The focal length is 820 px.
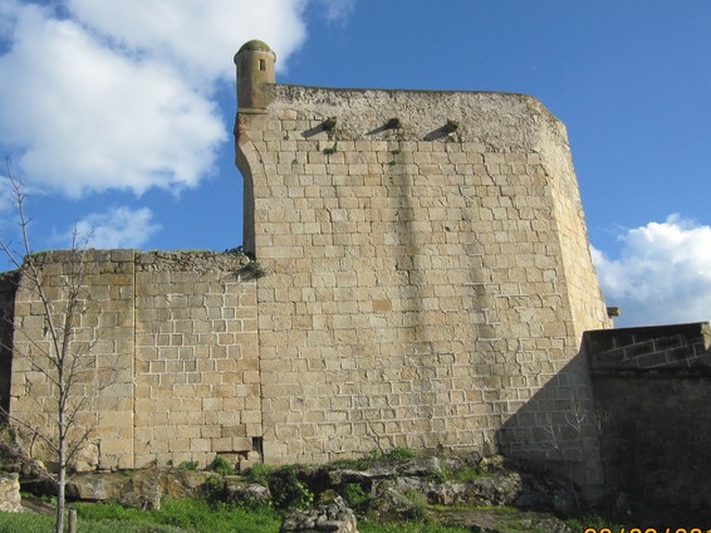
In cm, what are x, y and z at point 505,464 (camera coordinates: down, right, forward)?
(353, 267, 1488)

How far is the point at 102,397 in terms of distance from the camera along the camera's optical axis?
45.9ft

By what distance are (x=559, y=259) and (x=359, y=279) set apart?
4.12m

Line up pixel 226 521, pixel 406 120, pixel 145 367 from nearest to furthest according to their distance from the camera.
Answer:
pixel 226 521 < pixel 145 367 < pixel 406 120

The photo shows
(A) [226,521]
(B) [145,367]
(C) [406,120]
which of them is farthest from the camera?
(C) [406,120]

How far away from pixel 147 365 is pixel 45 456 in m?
2.28

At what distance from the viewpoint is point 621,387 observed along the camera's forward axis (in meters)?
15.6

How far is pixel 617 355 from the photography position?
51.8ft

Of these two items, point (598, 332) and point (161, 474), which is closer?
point (161, 474)

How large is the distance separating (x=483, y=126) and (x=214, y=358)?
7454 millimetres

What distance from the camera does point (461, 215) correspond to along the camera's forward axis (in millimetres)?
16493

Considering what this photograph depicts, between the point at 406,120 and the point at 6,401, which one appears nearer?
the point at 6,401

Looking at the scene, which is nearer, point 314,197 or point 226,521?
point 226,521

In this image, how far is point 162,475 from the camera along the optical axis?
13.3 metres

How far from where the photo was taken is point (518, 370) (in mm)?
15588

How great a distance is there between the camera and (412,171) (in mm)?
16583

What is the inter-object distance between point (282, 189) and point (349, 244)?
1.71 meters

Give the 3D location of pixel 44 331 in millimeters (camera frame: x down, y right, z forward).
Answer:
(1113, -5349, 13820)

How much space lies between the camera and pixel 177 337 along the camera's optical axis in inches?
575

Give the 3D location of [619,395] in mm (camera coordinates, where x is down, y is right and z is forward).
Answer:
(2380, 4871, 15587)

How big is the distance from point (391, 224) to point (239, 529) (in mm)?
6758

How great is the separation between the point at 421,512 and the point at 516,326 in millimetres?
4551

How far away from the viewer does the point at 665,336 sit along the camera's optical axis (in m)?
15.2
